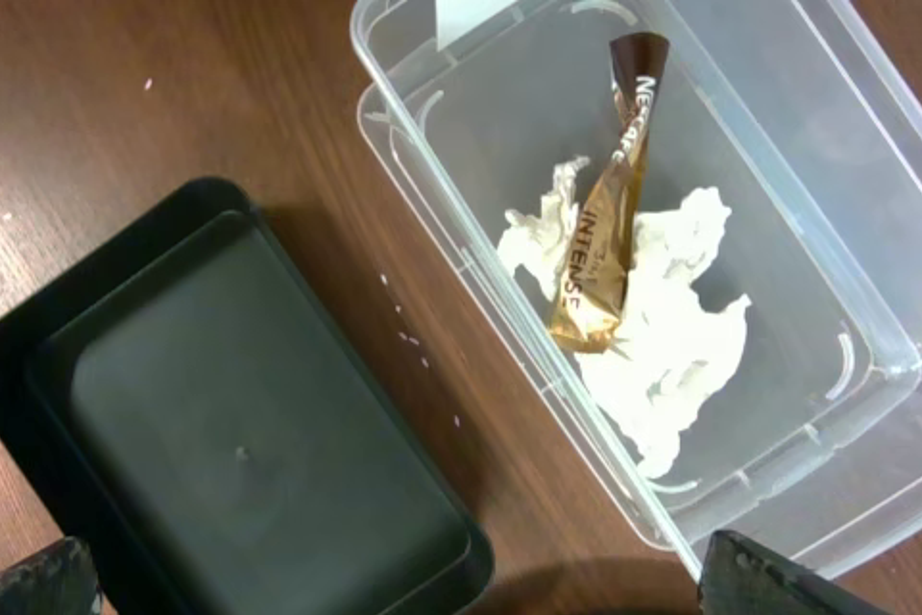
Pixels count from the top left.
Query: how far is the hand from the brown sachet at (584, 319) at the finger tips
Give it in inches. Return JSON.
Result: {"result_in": 10}
